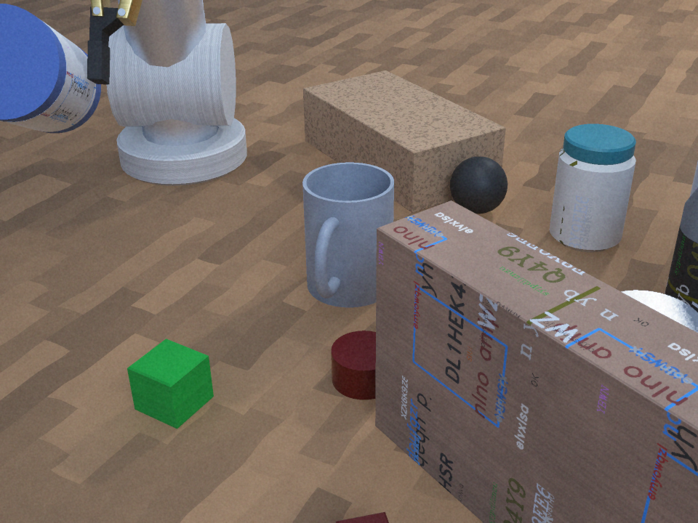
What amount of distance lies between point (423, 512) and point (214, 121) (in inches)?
20.64

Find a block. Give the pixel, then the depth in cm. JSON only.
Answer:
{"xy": [171, 383], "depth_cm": 55.6}

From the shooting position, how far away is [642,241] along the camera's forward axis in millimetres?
787

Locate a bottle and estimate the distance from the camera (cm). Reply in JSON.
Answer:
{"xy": [42, 75], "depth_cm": 45.5}

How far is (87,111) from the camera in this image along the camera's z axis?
54.5 cm

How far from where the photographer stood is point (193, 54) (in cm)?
85.5

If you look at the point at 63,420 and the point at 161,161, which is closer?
the point at 63,420

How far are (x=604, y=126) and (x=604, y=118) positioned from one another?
1.019 ft

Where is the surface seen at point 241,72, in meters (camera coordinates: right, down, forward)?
(-0.158, -0.277, 1.221)

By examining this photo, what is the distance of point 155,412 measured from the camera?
22.78 inches

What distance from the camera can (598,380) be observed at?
0.382m

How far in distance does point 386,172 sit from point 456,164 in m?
0.171

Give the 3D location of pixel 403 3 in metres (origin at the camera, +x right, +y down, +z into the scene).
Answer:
(0.100, -0.478, 1.547)

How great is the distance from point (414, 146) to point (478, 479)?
1.338ft

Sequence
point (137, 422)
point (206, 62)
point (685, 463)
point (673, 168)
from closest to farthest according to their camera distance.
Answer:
point (685, 463) → point (137, 422) → point (206, 62) → point (673, 168)

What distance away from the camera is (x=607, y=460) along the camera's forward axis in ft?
1.295

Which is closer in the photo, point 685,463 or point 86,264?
point 685,463

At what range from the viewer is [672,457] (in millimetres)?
360

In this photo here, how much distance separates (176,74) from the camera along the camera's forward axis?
33.64 inches
